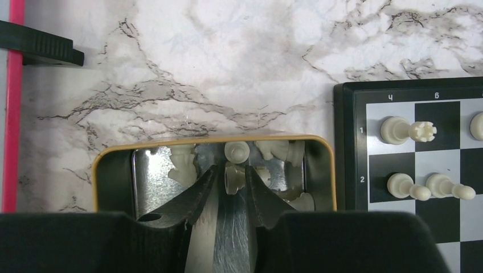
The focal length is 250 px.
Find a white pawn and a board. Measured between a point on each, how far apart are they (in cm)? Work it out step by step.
White pawn: pixel (403, 189), depth ≈ 15.1 cm
Board: pixel (441, 102), depth ≈ 15.9 cm
Gap across the image ≈ 6.3 cm
Depth gap = 15.9 − 15.1 = 0.8 cm
Total distance = √(gap across the image² + depth gap²) = √(6.3² + 0.8²) = 6.4 cm
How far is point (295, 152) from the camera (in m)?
0.152
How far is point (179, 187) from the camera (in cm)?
16.4
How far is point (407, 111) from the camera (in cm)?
15.8
